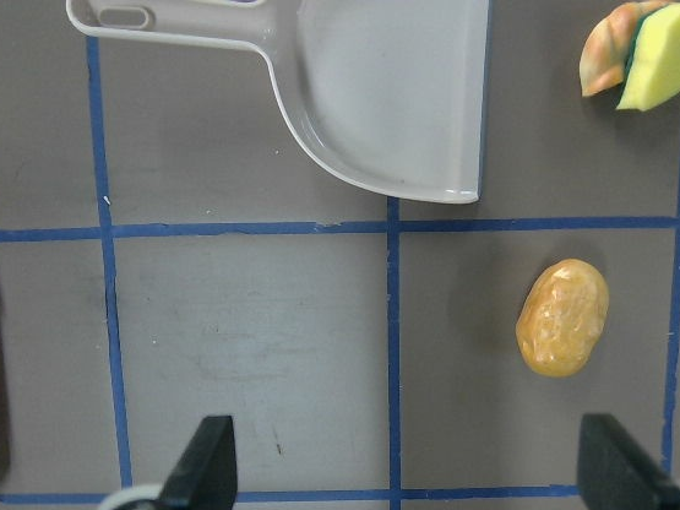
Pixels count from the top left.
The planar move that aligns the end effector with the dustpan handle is 13.2 cm to the left and 17.3 cm up.
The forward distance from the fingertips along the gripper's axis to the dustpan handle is 28.4 cm.
